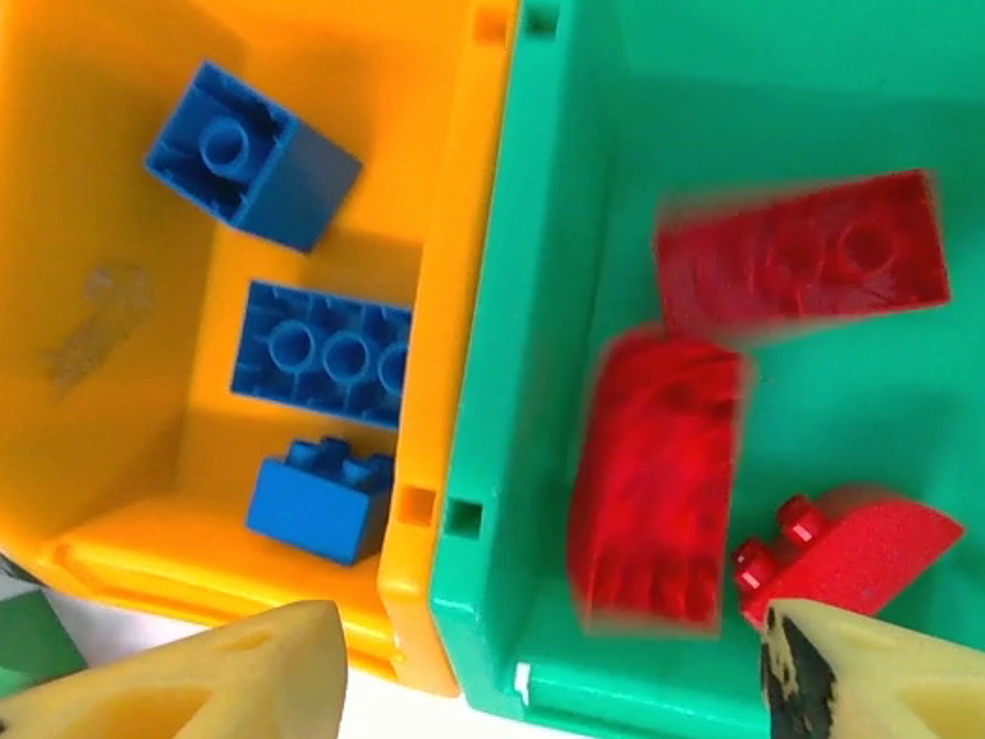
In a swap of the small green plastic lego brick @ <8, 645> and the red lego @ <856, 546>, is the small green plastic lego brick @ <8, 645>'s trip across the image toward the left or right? Right
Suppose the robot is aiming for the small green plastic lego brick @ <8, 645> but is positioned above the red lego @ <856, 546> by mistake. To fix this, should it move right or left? Left
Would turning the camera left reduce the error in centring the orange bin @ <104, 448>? Yes
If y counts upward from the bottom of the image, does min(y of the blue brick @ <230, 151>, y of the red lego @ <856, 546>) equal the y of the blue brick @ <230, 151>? No
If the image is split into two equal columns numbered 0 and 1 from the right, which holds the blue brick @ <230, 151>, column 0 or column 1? Column 1
